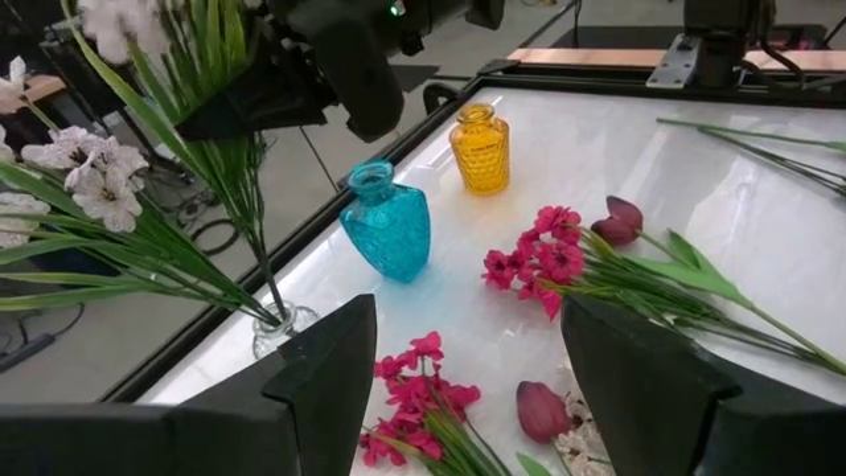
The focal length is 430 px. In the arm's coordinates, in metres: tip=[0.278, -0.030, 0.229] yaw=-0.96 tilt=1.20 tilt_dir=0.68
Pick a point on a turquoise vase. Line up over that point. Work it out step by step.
Turquoise vase: at (386, 217)
Going straight down, the gripper lands: below the picture
Error right in the picture ≈ -0.079 m
Error up in the picture ≈ 0.255 m
Picture right, in the arm's axes = (cos(yaw), sin(yaw)) = (cos(-0.96), sin(-0.96)) = (0.574, -0.819)
Picture up, in the arm's axes = (-sin(yaw), cos(yaw)) = (0.819, 0.574)
Move = error right · picture right + error up · picture up = -0.079 · (0.574, -0.819) + 0.255 · (0.819, 0.574) = (0.163, 0.211) m
New position = tip + move = (0.278, -0.030) + (0.163, 0.211) = (0.441, 0.181) m
Length of the move = √(0.163² + 0.211²) = 0.267 m
Lined up before the move (within 0.02 m)? 0.267 ≥ 0.02, so no
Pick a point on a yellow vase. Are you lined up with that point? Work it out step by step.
Yellow vase: at (480, 132)
Going straight down, the gripper lands: below the picture
Error right in the picture ≈ 0.025 m
Error up in the picture ≈ 0.410 m
Picture right, in the arm's axes = (cos(yaw), sin(yaw)) = (cos(-0.96), sin(-0.96)) = (0.574, -0.819)
Picture up, in the arm's axes = (-sin(yaw), cos(yaw)) = (0.819, 0.574)
Move = error right · picture right + error up · picture up = 0.025 · (0.574, -0.819) + 0.410 · (0.819, 0.574) = (0.350, 0.215) m
New position = tip + move = (0.278, -0.030) + (0.350, 0.215) = (0.628, 0.185) m
Length of the move = √(0.350² + 0.215²) = 0.411 m
Lined up (within 0.02 m)? 0.411 ≥ 0.02, so no
